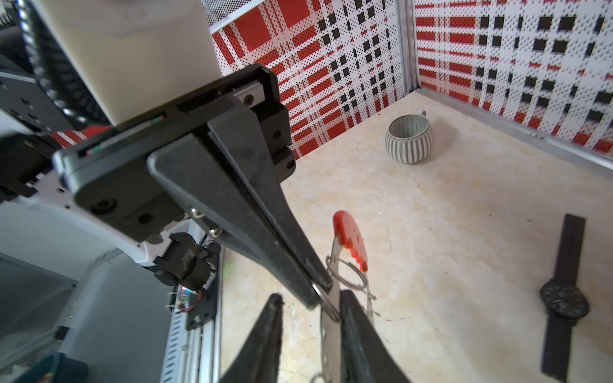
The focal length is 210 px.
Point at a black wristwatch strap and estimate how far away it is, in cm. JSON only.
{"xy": [556, 347], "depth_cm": 25.1}
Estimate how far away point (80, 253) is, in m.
0.77
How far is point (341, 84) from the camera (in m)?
0.69
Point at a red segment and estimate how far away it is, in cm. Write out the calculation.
Location: (250, 24)
Edge pixels: (241, 35), (264, 23)
Span in pixels = √((264 − 241)² + (35 − 23)²) = 26 px
Actual span ≈ 6.6 cm
Depth = focal length × actual span ÷ span in pixels = 210 × 6.6 ÷ 26 = 53.3 cm
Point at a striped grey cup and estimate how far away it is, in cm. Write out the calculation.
Location: (409, 138)
Edge pixels: (400, 117), (417, 161)
Span in pixels = √((417 − 400)² + (161 − 117)²) = 47 px
Actual span ≈ 10.7 cm
Depth = focal length × actual span ÷ span in pixels = 210 × 10.7 ÷ 47 = 47.8 cm
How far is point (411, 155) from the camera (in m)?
0.48
